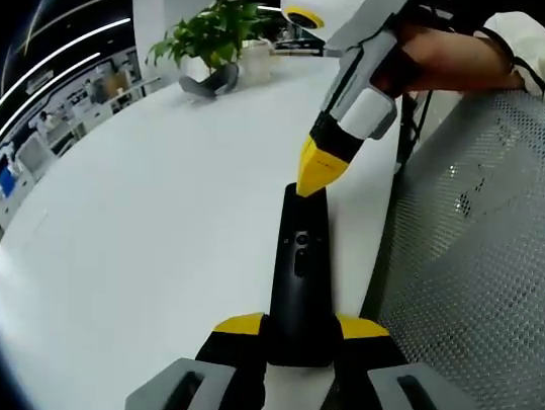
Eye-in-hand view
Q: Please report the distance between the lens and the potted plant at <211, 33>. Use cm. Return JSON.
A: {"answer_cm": 43.8}
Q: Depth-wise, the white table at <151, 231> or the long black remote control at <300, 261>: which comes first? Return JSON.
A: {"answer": "long black remote control"}
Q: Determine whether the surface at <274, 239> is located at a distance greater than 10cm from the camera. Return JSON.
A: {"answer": true}
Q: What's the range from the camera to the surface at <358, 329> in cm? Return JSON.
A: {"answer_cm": 8.0}
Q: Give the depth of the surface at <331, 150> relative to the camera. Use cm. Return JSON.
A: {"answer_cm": 13.2}
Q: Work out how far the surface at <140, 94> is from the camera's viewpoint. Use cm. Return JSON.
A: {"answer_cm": 253.4}
